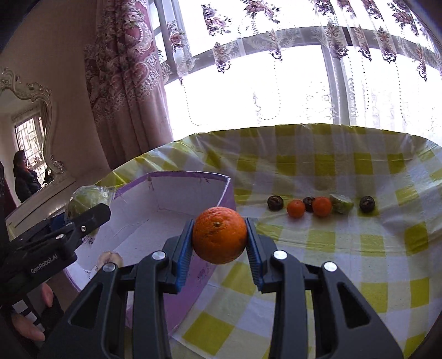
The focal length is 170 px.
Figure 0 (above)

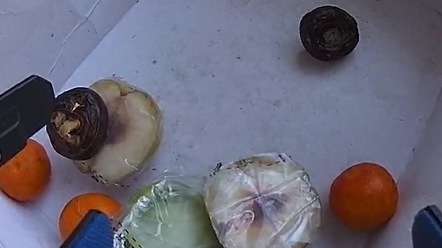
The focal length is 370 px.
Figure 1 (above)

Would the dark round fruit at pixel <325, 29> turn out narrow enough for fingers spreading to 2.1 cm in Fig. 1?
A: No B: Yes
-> A
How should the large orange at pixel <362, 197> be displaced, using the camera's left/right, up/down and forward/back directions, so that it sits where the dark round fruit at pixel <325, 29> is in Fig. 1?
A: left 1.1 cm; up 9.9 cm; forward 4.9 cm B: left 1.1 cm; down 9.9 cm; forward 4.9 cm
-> A
